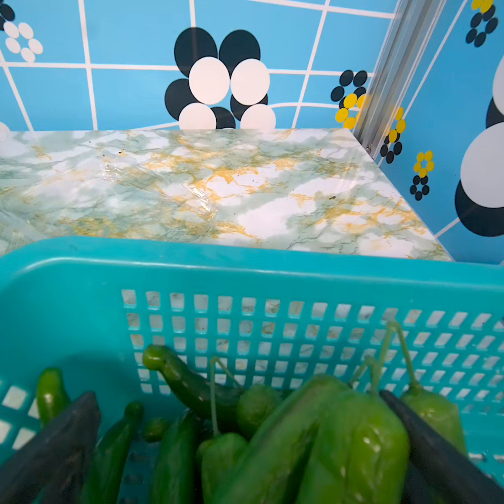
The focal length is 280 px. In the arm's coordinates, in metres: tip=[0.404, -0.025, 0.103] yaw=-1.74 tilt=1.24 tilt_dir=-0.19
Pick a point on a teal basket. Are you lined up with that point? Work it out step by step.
Teal basket: pixel (202, 257)
Where the gripper would land if lowered vertically: (216, 462)
Error right in the image ≈ -0.013 m
Error up in the image ≈ 0.045 m
Image right, in the arm's axes = (cos(yaw), sin(yaw)) = (cos(-1.74), sin(-1.74)) = (-0.168, -0.986)
Image up, in the arm's axes = (-sin(yaw), cos(yaw)) = (0.986, -0.168)
Move = error right * image right + error up * image up = -0.013 * (-0.168, -0.986) + 0.045 * (0.986, -0.168) = (0.047, 0.005) m
New position = tip + move = (0.404, -0.025) + (0.047, 0.005) = (0.451, -0.020) m
Length of the move = sqrt(0.047^2 + 0.005^2) = 0.047 m
Lined up (within 0.02 m)? 0.047 >= 0.02, so no
